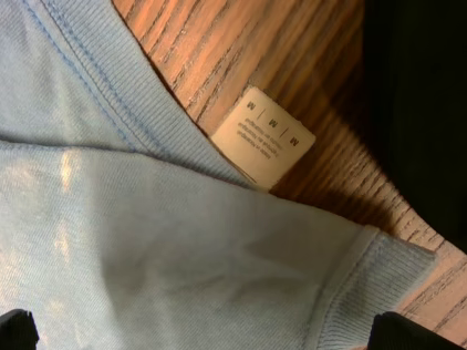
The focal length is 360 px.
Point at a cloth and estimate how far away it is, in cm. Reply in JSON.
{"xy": [52, 201], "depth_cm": 13.3}
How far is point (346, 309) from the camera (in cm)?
12.2
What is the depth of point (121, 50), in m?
0.112
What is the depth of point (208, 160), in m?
0.119
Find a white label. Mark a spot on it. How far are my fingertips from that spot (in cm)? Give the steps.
Where the fingertips would meet: at (201, 330), depth ≈ 9.5 cm
White label: at (263, 140), depth ≈ 11.4 cm
Ahead = object depth - fingertip depth = 11.4 - 9.5 = 1.9 cm
Right of the fingertips ≈ 2.0 cm
Down from the fingertips ≈ -5.3 cm
Distance = √(ahead² + right² + down²) = √(1.9² + 2.0² + (-5.3)²) = 6.0 cm
